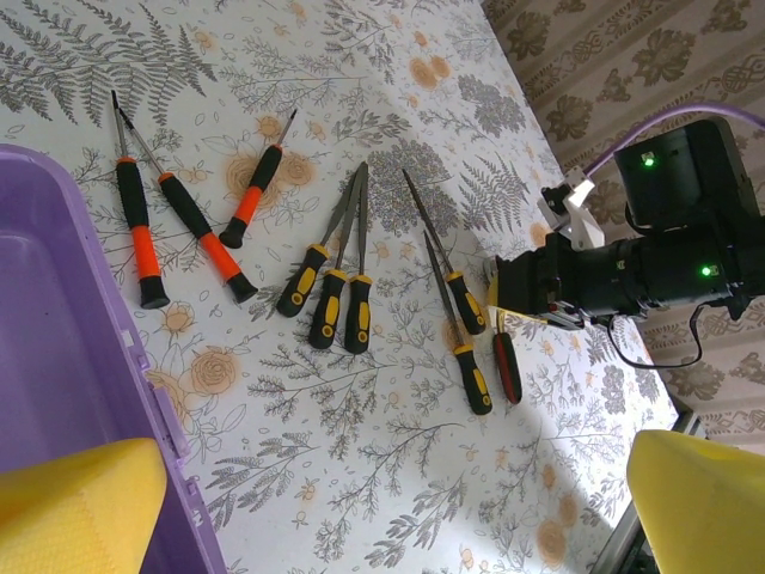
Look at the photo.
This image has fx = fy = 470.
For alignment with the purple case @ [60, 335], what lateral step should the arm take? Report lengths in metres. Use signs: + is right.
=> -0.172
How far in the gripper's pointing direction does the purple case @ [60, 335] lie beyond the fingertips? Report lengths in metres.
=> 0.135
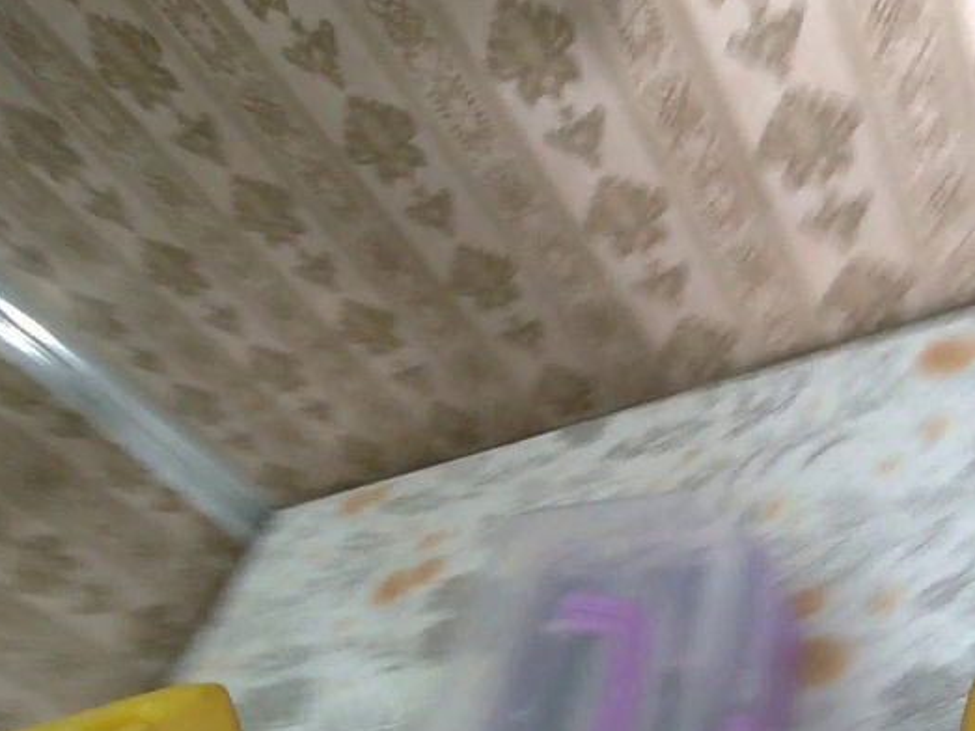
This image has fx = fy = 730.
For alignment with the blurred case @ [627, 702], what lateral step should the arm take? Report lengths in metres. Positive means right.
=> 0.015
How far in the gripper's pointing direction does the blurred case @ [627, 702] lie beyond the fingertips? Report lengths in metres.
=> 0.166
